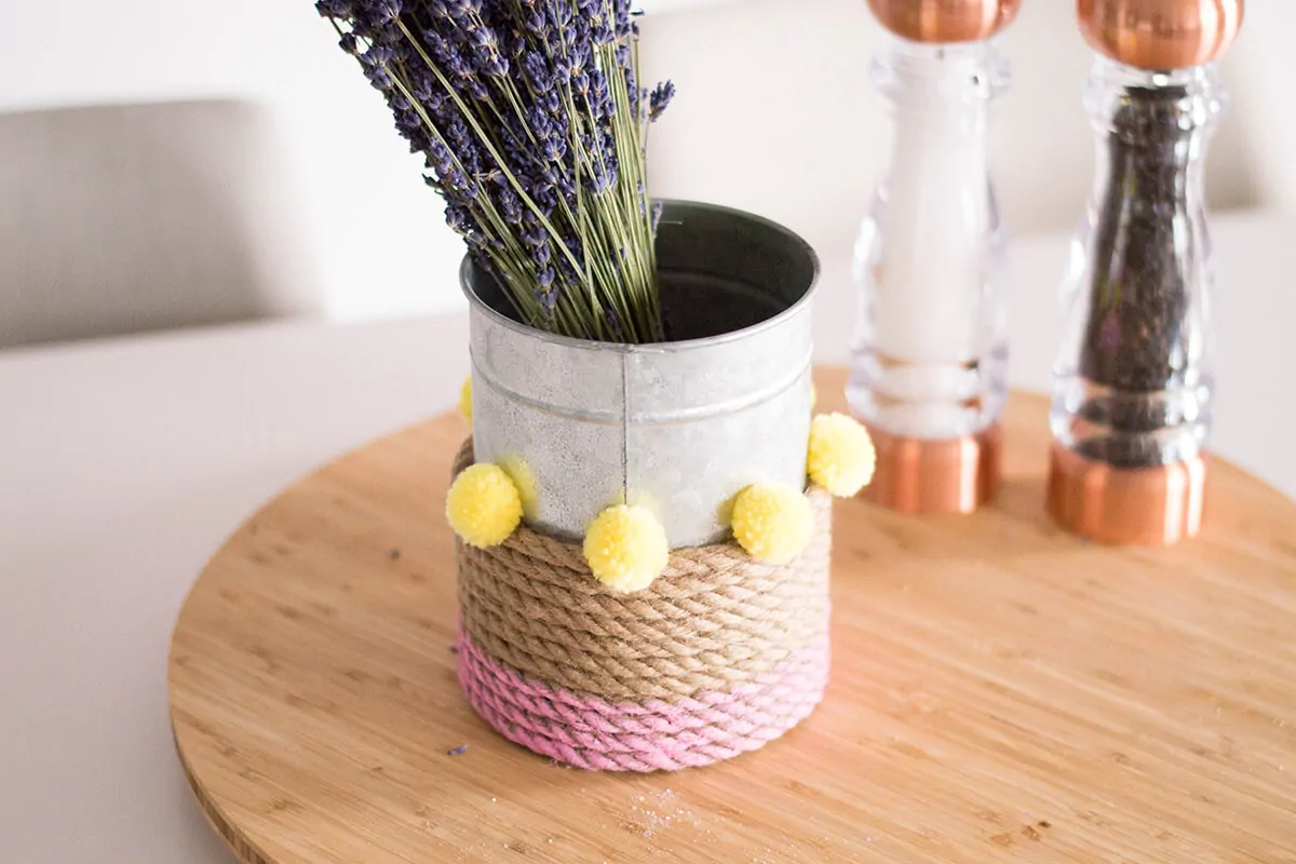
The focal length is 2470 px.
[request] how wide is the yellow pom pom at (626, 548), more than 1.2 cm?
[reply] Yep.
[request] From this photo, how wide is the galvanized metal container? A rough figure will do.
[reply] Approximately 11 cm.
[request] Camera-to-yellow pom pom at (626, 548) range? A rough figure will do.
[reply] Approximately 70 cm.
